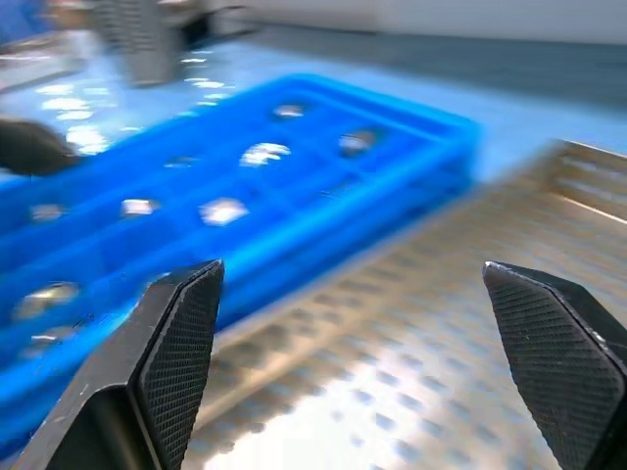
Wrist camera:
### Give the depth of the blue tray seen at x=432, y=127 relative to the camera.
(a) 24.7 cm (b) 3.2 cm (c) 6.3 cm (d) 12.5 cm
a

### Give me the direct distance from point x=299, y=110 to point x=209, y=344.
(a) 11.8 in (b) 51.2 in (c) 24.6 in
a

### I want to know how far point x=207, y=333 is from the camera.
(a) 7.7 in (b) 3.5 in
b

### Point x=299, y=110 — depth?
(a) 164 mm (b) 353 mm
b

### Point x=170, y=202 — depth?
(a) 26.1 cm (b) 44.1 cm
a

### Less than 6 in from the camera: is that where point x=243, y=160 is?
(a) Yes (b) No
b

